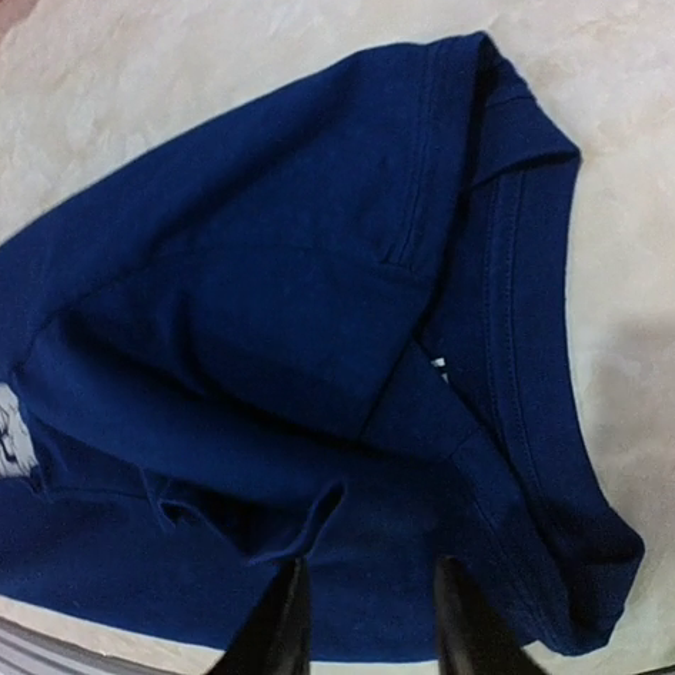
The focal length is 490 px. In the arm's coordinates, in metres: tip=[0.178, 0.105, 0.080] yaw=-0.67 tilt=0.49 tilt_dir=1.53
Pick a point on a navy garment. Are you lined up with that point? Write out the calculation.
Navy garment: at (276, 346)
Where the gripper would land: (427, 486)
Gap right in the picture ≈ -0.054 m
Gap up in the picture ≈ 0.045 m
Picture right, in the arm's axes = (cos(yaw), sin(yaw)) = (cos(-0.67), sin(-0.67)) = (0.784, -0.621)
Picture up, in the arm's axes = (-sin(yaw), cos(yaw)) = (0.621, 0.784)
Move = gap right × picture right + gap up × picture up = -0.054 × (0.784, -0.621) + 0.045 × (0.621, 0.784) = (-0.014, 0.069) m
New position = tip + move = (0.178, 0.105) + (-0.014, 0.069) = (0.164, 0.174) m
Distance to move = √((-0.014)² + 0.069²) = 0.070 m
Lined up (within 0.02 m)? 0.070 ≥ 0.02, so no
